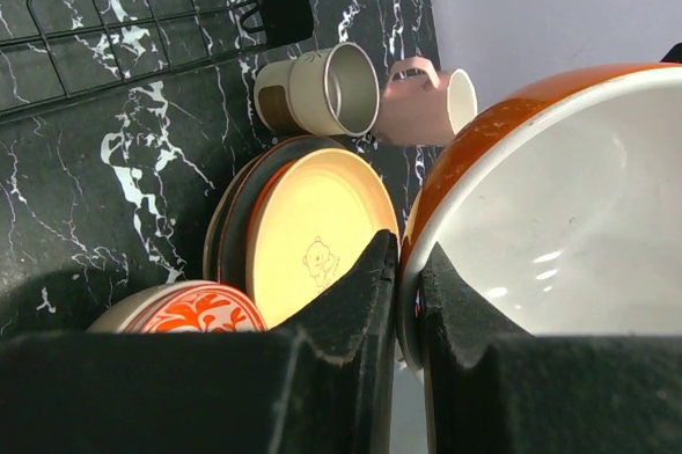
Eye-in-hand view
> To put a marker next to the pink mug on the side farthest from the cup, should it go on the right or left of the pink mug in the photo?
Right
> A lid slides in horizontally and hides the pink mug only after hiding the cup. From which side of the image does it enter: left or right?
Left
